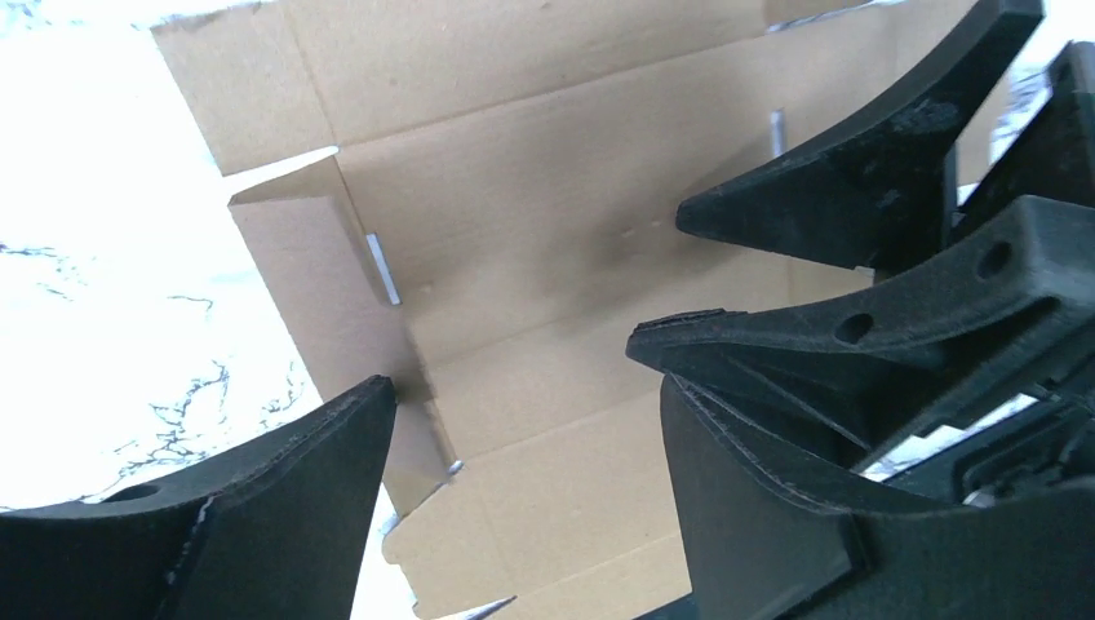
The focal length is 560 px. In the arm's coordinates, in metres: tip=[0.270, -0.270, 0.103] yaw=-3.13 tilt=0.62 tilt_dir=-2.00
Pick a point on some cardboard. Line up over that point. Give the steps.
Cardboard: at (530, 122)
Spot straight below the gripper: (471, 298)
Error right in the picture ≈ 0.026 m
Error up in the picture ≈ 0.068 m
Picture right, in the arm's axes = (cos(yaw), sin(yaw)) = (cos(-3.13), sin(-3.13)) = (-1.000, -0.012)
Picture up, in the arm's axes = (-sin(yaw), cos(yaw)) = (0.012, -1.000)
Move = error right · picture right + error up · picture up = 0.026 · (-1.000, -0.012) + 0.068 · (0.012, -1.000) = (-0.025, -0.068) m
Target = tip + move = (0.270, -0.270) + (-0.025, -0.068) = (0.245, -0.338) m
Distance to move = √((-0.025)² + (-0.068)²) = 0.072 m
Lined up to begin with (within 0.02 m)? 0.072 ≥ 0.02, so no
